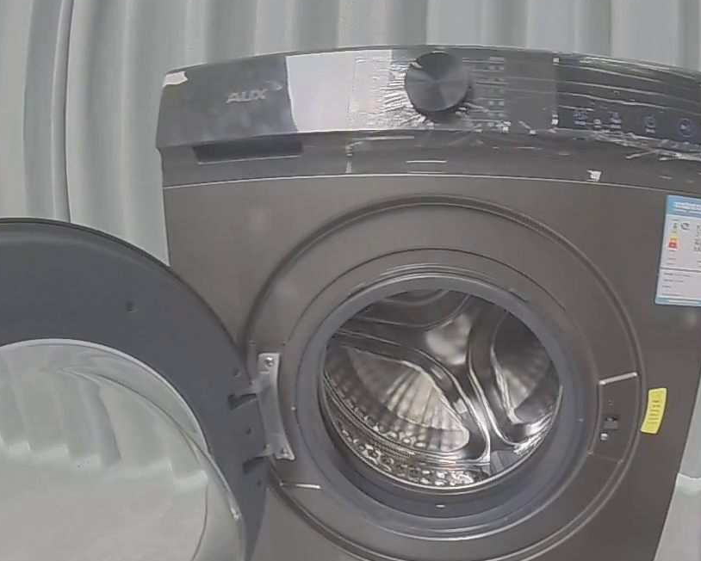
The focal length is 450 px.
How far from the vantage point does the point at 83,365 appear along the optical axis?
1.107 feet

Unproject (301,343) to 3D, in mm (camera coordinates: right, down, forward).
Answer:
(-53, 67, 490)

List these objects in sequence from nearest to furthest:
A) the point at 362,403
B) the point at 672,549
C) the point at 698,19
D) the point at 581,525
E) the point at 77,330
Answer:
1. the point at 77,330
2. the point at 581,525
3. the point at 362,403
4. the point at 672,549
5. the point at 698,19

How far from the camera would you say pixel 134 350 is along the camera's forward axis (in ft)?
1.220

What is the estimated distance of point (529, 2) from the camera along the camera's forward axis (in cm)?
86.0

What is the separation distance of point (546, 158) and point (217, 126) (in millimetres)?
320

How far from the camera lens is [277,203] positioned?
18.19 inches

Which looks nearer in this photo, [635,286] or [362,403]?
[635,286]

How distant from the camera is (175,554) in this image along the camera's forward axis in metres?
0.384

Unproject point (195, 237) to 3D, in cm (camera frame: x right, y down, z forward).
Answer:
(-16.7, -4.8, 49.5)

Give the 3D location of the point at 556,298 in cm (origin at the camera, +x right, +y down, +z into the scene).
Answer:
(20.1, 1.4, 41.2)

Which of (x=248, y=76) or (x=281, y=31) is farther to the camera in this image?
(x=281, y=31)

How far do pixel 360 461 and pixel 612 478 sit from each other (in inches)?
12.75

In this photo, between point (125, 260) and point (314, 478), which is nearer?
point (125, 260)

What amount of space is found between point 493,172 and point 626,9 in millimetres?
806

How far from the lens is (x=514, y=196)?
0.400 metres

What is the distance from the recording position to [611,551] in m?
0.429

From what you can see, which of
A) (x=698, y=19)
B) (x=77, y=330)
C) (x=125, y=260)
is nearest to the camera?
(x=77, y=330)

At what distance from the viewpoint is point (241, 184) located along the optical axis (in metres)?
0.469

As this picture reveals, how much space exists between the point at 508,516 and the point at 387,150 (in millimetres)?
429

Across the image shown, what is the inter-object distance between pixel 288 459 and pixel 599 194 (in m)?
0.453

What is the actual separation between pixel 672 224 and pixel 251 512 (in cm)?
53.6

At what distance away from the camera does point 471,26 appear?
2.820 feet
